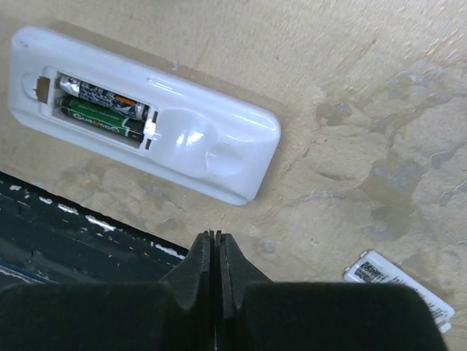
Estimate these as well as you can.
direction to move the white oblong plastic remote at (197, 139) to reach the black metal rail at (14, 211), left or right: left
For the white oblong plastic remote at (197, 139) versus the black metal rail at (14, 211) in the camera frame, the vertical direction is up.
